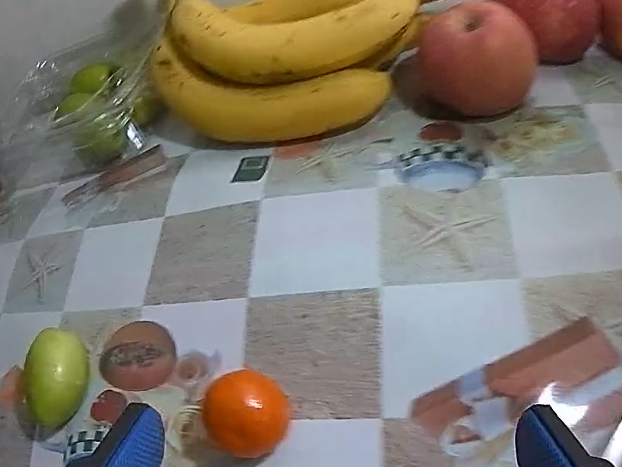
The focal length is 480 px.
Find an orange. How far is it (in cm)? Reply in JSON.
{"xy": [245, 409], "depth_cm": 17.7}
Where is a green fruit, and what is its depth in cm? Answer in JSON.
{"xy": [56, 367], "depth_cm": 21.2}
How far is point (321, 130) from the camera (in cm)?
28.2
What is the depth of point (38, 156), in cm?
33.6
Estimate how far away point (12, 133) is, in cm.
36.0
